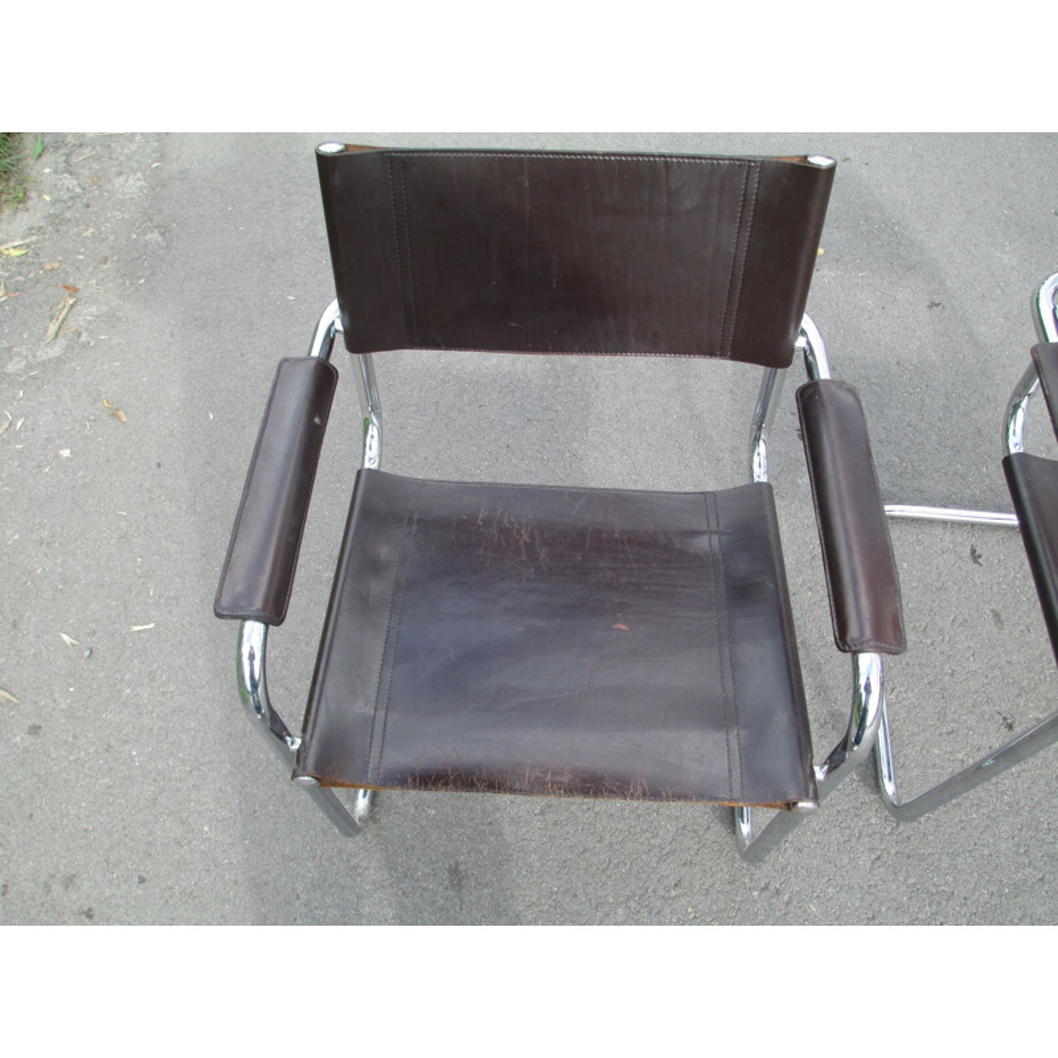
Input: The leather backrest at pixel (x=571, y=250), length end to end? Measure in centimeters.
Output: 46.3
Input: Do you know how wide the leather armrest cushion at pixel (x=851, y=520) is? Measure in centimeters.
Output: 5.7
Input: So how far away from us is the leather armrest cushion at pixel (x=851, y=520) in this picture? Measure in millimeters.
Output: 1028
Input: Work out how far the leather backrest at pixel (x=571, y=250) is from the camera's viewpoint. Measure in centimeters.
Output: 113.2
